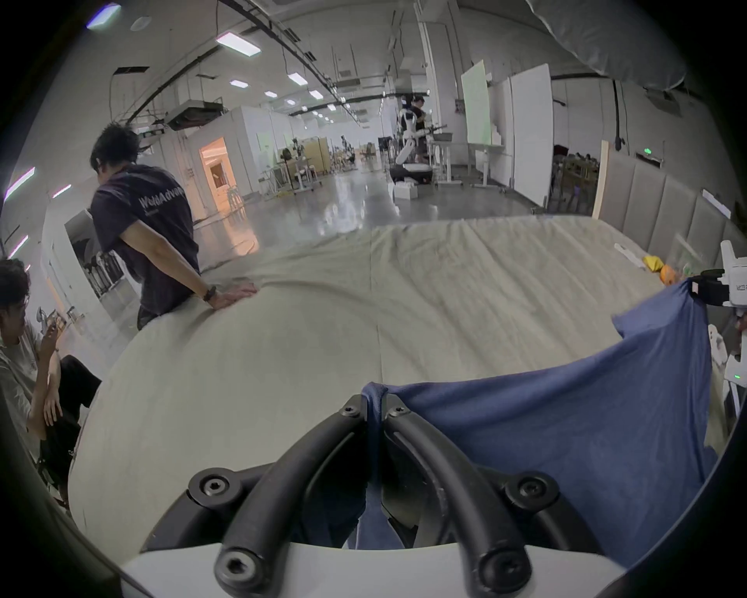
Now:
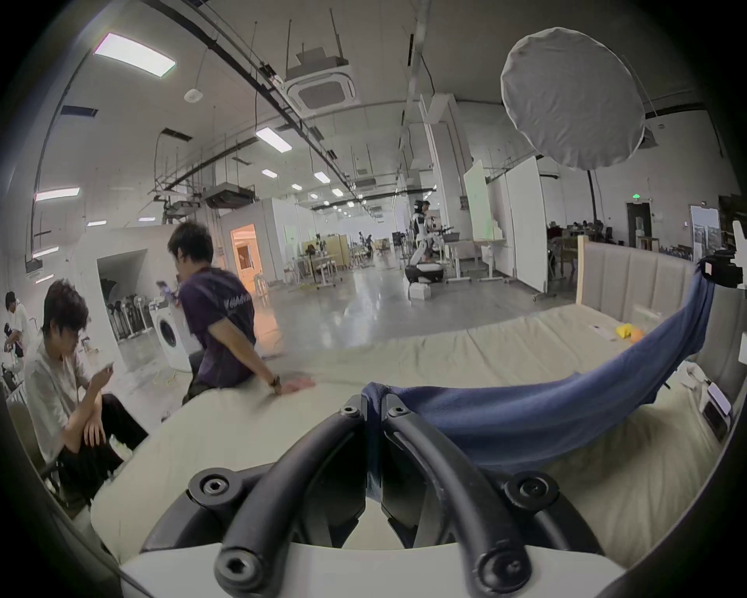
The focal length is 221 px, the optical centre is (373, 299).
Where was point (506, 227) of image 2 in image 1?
[506, 133]
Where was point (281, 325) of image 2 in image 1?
[257, 236]
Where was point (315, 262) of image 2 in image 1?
[293, 169]
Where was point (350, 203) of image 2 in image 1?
[331, 107]
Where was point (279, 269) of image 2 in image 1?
[253, 180]
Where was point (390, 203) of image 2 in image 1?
[376, 107]
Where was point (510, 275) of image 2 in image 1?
[506, 185]
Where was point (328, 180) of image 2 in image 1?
[305, 82]
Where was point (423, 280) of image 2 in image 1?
[409, 179]
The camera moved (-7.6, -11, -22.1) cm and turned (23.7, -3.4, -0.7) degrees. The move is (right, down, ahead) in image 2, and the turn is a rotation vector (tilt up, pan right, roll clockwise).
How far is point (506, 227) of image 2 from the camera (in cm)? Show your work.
Same point in image 1: (506, 133)
Lens distortion: too large to triangulate
Depth ~ 311.9 cm
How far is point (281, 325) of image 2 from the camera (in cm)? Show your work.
Same point in image 1: (257, 236)
Lens distortion: too large to triangulate
Depth ~ 312.1 cm
